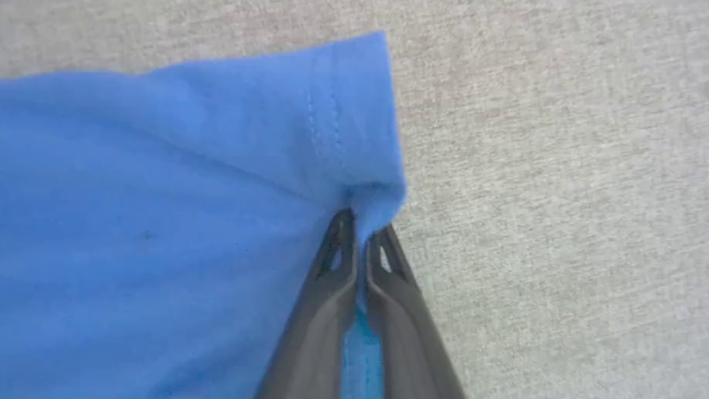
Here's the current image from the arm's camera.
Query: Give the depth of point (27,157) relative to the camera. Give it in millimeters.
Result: Looking through the camera, point (27,157) is about 91 mm away.
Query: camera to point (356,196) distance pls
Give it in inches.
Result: Point (356,196) lies at roughly 4.0 in from the camera.
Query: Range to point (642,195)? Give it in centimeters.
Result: The distance between the lens and point (642,195) is 12.0 cm.
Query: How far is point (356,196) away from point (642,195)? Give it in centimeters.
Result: Measured point to point, point (356,196) and point (642,195) are 9.2 cm apart.
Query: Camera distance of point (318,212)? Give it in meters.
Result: Point (318,212) lies at roughly 0.103 m from the camera.
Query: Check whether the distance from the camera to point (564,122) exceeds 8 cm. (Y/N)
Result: Y
